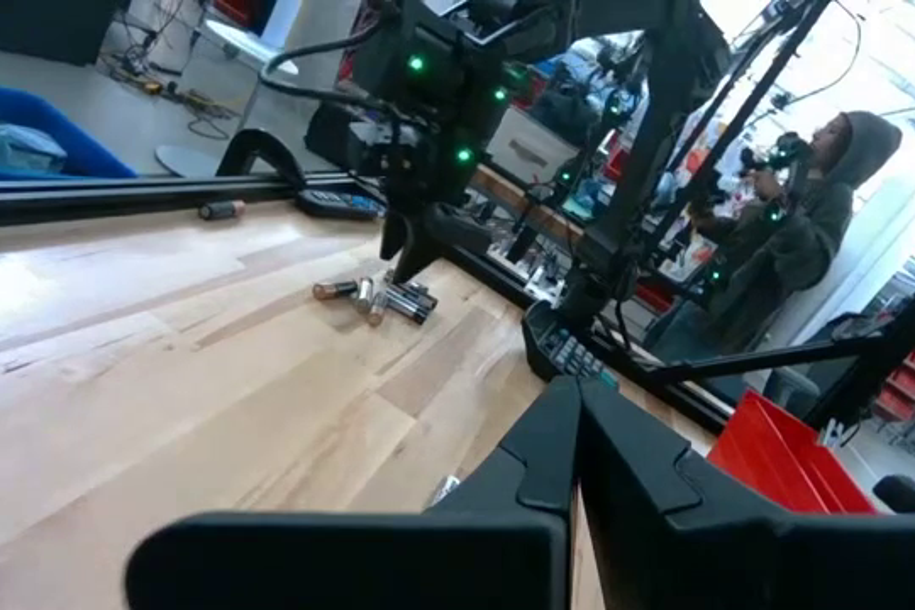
How far is it from the fingertips to the small dark battery near column 327, row 290? No need to be exact. Spell it out. Answer: forty-three centimetres
